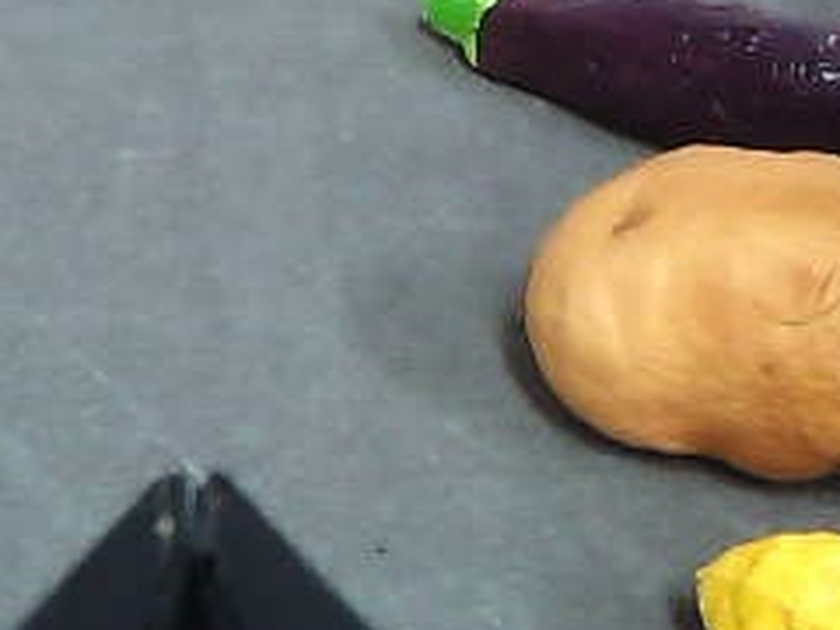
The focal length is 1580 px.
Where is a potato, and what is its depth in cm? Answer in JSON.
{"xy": [789, 316], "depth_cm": 27.8}
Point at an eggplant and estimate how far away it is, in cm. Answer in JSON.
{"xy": [666, 64], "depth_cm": 39.5}
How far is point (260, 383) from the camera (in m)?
0.322
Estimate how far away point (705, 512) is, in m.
0.298
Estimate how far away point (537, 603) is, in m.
0.277
